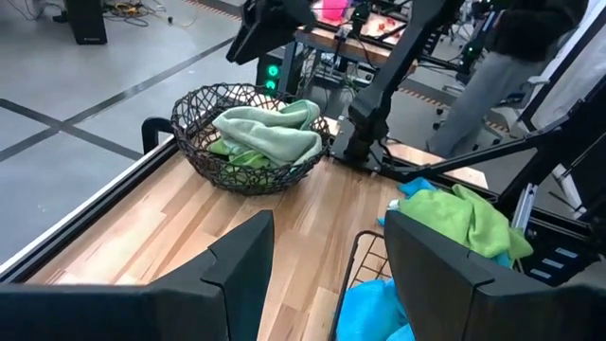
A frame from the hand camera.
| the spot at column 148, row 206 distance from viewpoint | 53.1 cm |
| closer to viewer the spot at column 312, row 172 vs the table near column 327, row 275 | the table near column 327, row 275 |
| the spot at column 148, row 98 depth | 233.2 cm |
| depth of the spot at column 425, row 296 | 7.8 cm |
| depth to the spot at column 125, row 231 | 48.4 cm |
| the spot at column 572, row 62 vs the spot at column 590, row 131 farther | the spot at column 572, row 62 |
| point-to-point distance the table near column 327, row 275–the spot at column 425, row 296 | 45.2 cm |
